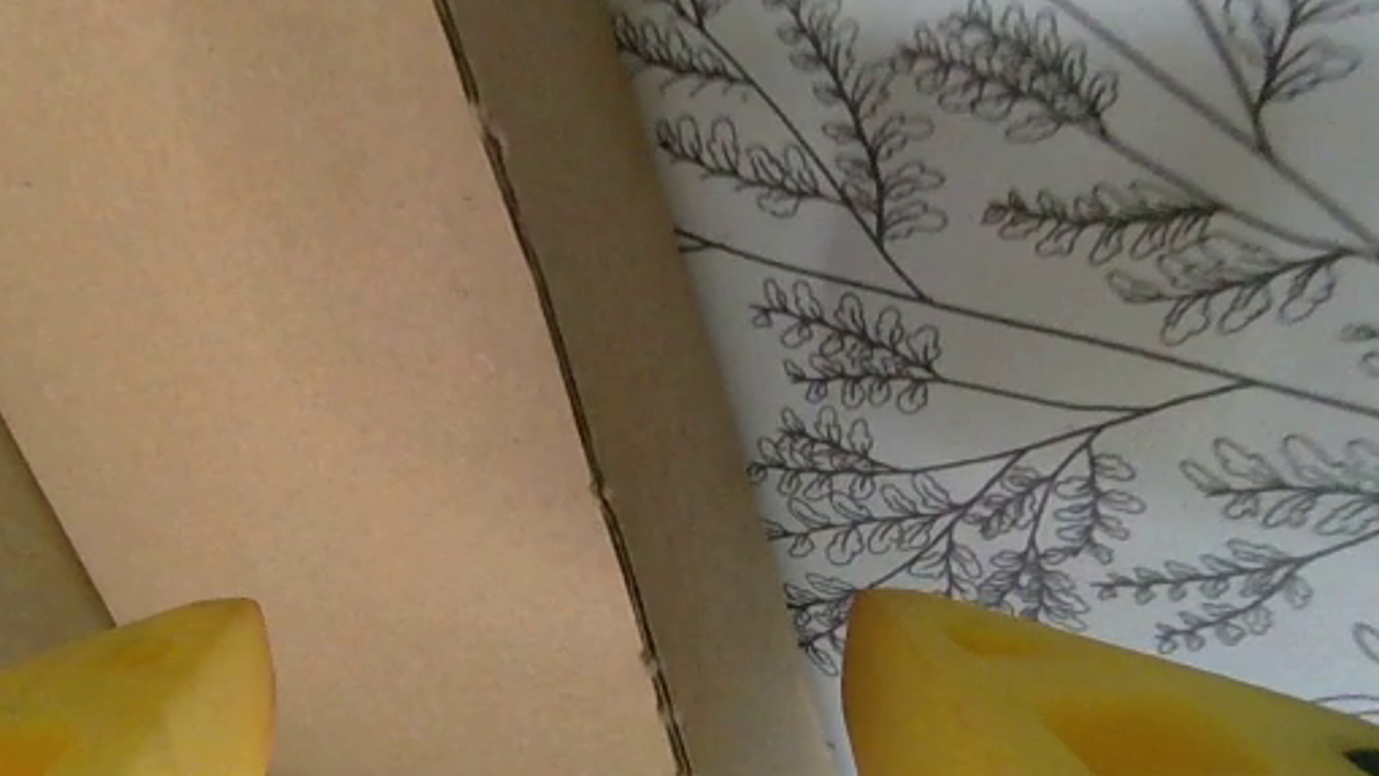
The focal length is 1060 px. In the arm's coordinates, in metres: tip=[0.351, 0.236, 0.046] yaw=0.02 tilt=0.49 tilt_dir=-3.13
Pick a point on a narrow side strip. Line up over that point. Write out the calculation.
Narrow side strip: at (609, 269)
Going straight down, the gripper lands at: (655, 502)
Offset right in the image ≈ -0.004 m
Offset up in the image ≈ 0.027 m
Image right, in the arm's axes = (cos(yaw), sin(yaw)) = (cos(0.02), sin(0.02)) = (1.000, 0.020)
Image up, in the arm's axes = (-sin(yaw), cos(yaw)) = (-0.020, 1.000)
Move = offset right · image right + offset up · image up = -0.004 · (1.000, 0.020) + 0.027 · (-0.020, 1.000) = (-0.005, 0.027) m
Goal = tip + move = (0.351, 0.236) + (-0.005, 0.027) = (0.346, 0.263) m
Length of the move = √((-0.005)² + 0.027²) = 0.027 m
Lined up already (within 0.02 m)? 0.027 ≥ 0.02, so no
